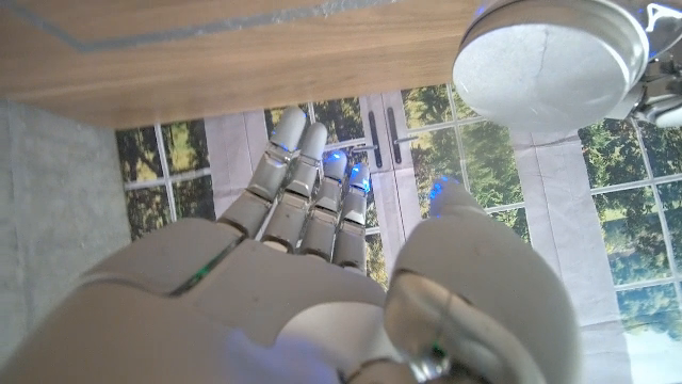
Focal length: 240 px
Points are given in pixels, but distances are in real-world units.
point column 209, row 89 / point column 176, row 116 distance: 155 mm
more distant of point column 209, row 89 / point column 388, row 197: point column 388, row 197
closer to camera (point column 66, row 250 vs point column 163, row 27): point column 163, row 27
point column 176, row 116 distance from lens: 538 mm
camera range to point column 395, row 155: 553 mm
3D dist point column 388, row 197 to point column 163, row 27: 458 mm
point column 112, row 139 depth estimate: 576 mm
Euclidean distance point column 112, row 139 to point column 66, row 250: 252 mm
